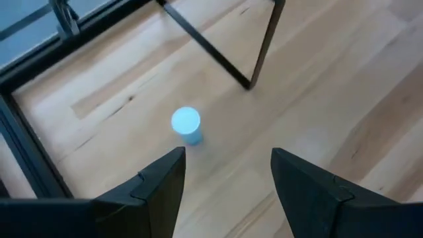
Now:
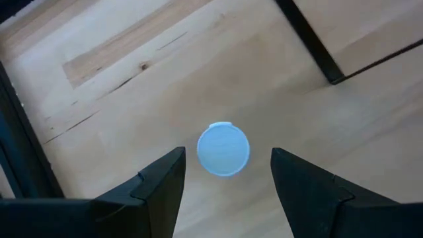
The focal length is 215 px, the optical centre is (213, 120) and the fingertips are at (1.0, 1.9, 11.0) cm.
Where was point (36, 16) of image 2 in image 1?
[51, 77]
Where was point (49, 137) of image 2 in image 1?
[61, 157]
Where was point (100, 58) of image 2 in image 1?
[99, 97]
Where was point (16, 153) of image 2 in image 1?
[39, 168]
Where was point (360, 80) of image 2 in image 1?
[263, 86]
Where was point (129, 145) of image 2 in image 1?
[124, 151]
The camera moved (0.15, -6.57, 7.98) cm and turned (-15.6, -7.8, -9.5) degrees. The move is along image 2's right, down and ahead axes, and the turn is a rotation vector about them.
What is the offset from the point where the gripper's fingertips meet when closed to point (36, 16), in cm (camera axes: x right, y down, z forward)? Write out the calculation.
In image 1: (51, 77)
Lens distortion: small
Without the rotation = (51, 77) rotated by (15.6, 7.8, 9.5) degrees = (92, -7)
Parallax in x = 92 - 36 = 56 px
Pixels from centre = 92 - 213 = -121 px
Depth = (focal length * move right - pixels from centre * move ahead) / parallax = (215 * 0.15 - (-121) * 7.98) / 56 = (32.25 - (-965.58)) / 56 = 997.83 / 56 = 17.8 cm
Right of the camera: about -14.8 cm
Down from the camera: about -8.8 cm
Offset = (right, down, depth) - fingertips = (-14.8, -8.8, 17.8) - (1.0, 1.9, 11.0) = (-15.8, -10.7, 6.8) cm
Would closing now pinch that exact spot? no
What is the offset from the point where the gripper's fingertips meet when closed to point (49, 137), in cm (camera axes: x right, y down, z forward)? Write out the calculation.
In image 1: (61, 157)
Lens distortion: small
Without the rotation = (61, 157) rotated by (15.6, 7.8, 9.5) degrees = (102, 76)
Parallax in y = 76 - 137 = -61 px
Pixels from centre = 76 - 120 = -44 px
Depth = (focal length * move down - pixels from centre * move ahead) / parallax = (215 * (-6.57) - (-44) * 7.98) / (-61) = (-1412.55 - (-351.12)) / (-61) = -1061.43 / (-61) = 17.4 cm
Right of the camera = (x - centre x) * depth / focal length = (49 - 213) * 17.4 / 215 = -13.3 cm
Down from the camera = (y - centre y) * depth / focal length = (137 - 120) * 17.4 / 215 = 1.4 cm
Offset = (right, down, depth) - fingertips = (-13.3, 1.4, 17.4) - (1.0, 1.9, 11.0) = (-14.3, -0.5, 6.4) cm
Would closing now pinch that exact spot? no
